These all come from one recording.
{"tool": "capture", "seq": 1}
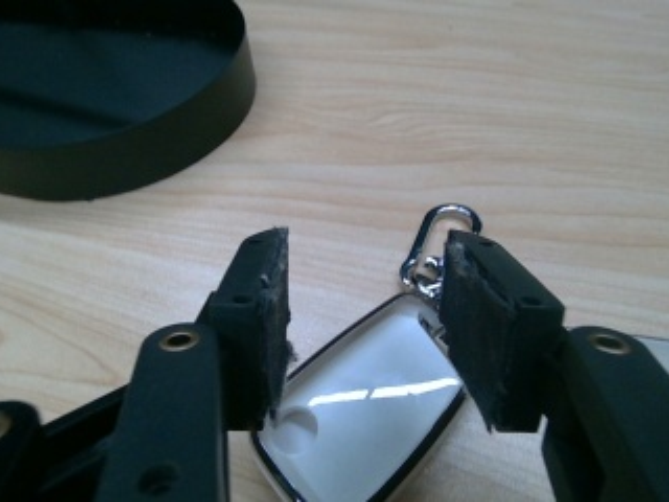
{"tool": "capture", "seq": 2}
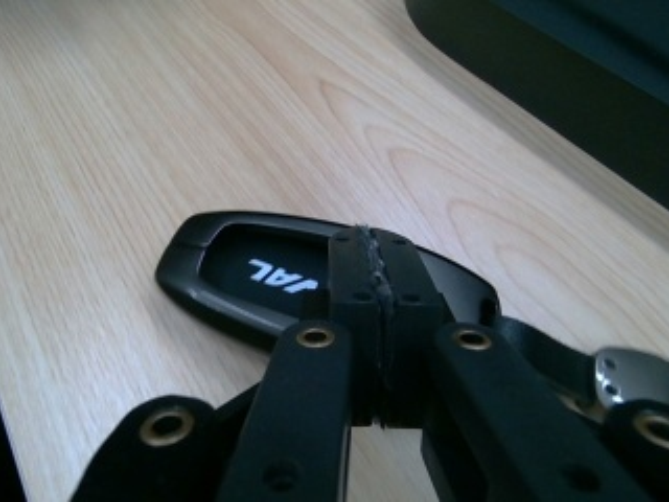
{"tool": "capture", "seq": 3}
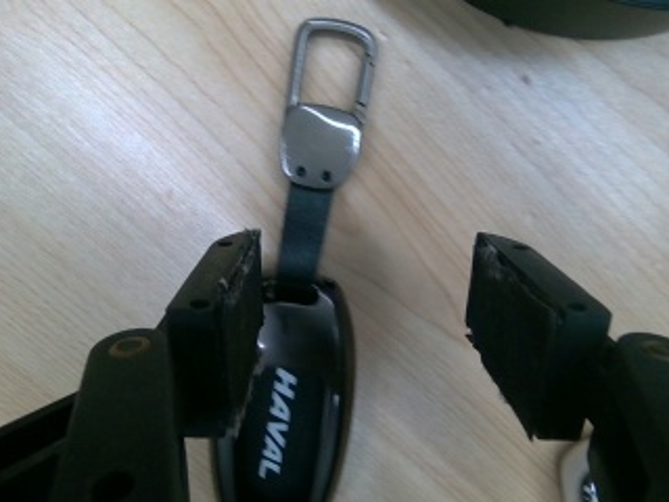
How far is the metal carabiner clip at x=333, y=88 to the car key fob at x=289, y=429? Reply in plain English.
About 0.096 metres.
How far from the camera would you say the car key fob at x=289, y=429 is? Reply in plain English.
0.130 metres, roughly.
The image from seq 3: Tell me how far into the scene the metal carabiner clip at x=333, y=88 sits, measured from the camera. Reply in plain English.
About 0.122 metres.
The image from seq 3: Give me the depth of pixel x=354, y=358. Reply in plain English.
Roughly 0.133 metres.
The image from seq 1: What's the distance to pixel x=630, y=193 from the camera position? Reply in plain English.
I'd say 0.183 metres.
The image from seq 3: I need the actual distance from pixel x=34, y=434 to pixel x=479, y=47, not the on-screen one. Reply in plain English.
~0.127 metres
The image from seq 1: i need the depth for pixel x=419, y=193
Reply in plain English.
Somewhere near 0.189 metres.
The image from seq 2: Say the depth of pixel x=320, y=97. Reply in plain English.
Somewhere near 0.177 metres.
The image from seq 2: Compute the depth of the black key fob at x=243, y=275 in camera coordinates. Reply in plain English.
Estimated at 0.108 metres.
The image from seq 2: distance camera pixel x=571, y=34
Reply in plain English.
I'd say 0.198 metres.
